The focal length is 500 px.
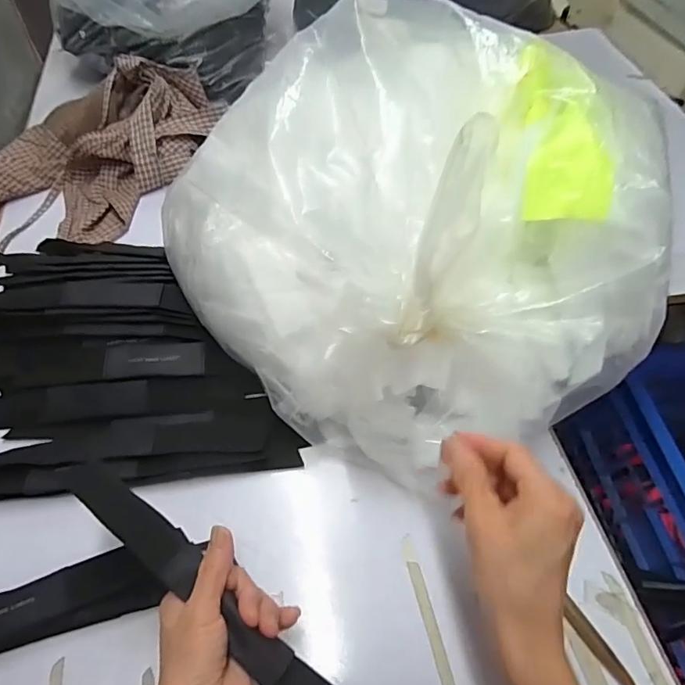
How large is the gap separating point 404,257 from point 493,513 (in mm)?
184

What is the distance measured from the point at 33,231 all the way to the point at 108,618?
514 millimetres

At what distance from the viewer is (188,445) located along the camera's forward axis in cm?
45.5

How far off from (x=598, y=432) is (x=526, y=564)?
31.43 inches

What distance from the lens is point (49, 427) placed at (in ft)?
1.51

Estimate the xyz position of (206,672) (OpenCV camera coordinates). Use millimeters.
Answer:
(-86, 204, 298)

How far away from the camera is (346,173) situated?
1.317 ft

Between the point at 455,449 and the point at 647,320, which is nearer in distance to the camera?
the point at 455,449

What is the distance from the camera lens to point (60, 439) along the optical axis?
17.70 inches

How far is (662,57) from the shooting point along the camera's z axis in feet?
2.69

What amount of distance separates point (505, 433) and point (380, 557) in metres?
0.15

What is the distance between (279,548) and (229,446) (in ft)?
0.33

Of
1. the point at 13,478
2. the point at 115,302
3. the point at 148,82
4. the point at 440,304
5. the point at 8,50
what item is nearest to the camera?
the point at 440,304

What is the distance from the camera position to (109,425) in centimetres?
46.8

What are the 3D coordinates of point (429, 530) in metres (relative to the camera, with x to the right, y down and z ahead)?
(0.070, 0.161, 0.440)

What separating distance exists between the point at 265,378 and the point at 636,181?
31.5 centimetres

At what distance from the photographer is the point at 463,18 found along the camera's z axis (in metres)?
0.36

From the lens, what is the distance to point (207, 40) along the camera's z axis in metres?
0.77

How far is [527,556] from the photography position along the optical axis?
292mm

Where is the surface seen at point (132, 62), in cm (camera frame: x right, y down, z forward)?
(-30.5, -40.2, 67.5)

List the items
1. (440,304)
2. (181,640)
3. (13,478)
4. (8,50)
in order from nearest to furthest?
(181,640) < (440,304) < (13,478) < (8,50)

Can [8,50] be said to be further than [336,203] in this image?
Yes

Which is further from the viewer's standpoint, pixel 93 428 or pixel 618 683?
pixel 93 428
